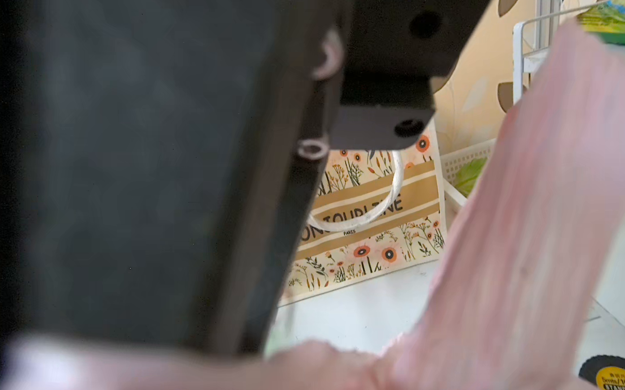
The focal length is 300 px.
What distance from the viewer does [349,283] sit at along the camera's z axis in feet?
1.854

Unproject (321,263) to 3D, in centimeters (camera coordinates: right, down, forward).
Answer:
(2.2, 11.9, 55.6)

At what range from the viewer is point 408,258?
556mm

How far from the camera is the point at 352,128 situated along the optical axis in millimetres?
75

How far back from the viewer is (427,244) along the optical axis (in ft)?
1.808

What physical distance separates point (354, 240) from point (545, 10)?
62.4 centimetres

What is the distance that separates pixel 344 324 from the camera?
19.31 inches

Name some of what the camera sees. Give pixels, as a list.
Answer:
- gathered handles [522, 225]

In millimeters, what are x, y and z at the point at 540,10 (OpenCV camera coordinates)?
(498, -381, 595)

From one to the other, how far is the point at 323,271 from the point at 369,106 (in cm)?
51.9

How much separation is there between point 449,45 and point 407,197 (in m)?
0.470

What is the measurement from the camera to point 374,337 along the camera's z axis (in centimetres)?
44.8

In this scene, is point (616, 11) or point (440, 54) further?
point (616, 11)

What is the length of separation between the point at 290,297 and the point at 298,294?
1.7cm

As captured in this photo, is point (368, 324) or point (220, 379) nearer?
point (220, 379)

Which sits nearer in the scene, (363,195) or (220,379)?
(220,379)

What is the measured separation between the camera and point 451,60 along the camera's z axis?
0.064 metres
